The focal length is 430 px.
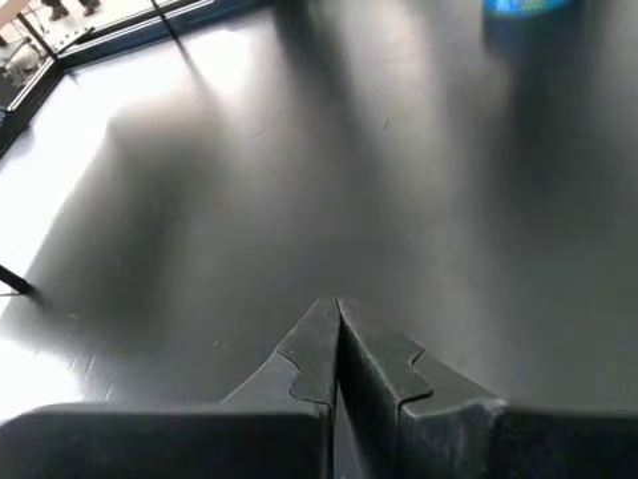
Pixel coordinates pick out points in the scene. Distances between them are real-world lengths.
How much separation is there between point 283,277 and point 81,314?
0.155m

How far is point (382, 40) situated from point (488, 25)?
3.47 inches

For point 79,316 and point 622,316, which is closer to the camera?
point 622,316

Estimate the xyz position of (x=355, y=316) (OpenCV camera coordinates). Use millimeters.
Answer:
(8, 16, 92)

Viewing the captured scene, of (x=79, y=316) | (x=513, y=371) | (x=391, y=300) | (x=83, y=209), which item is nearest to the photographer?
(x=513, y=371)

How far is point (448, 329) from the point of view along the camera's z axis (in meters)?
0.208

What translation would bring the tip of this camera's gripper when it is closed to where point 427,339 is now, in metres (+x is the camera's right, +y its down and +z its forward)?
(0.046, 0.028, 0.099)

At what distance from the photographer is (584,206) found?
22.6 cm

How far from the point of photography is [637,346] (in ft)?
0.588

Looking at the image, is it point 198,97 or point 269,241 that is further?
point 198,97

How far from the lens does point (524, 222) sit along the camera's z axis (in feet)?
0.758

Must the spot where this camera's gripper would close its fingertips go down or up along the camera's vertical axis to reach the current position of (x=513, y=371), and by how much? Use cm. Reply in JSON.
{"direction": "down", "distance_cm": 3.7}

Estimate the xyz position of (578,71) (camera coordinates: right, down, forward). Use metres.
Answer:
(0.169, -0.109, 0.286)

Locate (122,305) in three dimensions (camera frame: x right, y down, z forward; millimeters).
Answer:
(-135, 45, 290)

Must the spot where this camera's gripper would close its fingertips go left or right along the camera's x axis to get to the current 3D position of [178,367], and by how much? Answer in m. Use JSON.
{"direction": "left", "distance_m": 0.086}

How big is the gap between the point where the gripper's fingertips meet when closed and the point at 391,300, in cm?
12.3

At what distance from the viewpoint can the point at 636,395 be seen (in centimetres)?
16.9

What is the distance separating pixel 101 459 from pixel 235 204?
288 millimetres

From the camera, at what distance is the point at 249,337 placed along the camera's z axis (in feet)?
0.791

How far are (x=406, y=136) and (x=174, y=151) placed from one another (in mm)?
212

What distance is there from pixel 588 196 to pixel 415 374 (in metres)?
0.210

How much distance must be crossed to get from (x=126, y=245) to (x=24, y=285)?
0.095 m

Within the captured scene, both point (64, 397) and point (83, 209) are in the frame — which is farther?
point (83, 209)

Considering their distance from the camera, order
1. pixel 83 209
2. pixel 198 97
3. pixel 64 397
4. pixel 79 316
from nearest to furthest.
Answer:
pixel 64 397, pixel 79 316, pixel 83 209, pixel 198 97

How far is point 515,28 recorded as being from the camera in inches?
13.19

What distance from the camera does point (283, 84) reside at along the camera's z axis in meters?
0.397

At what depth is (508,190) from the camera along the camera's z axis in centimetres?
24.7
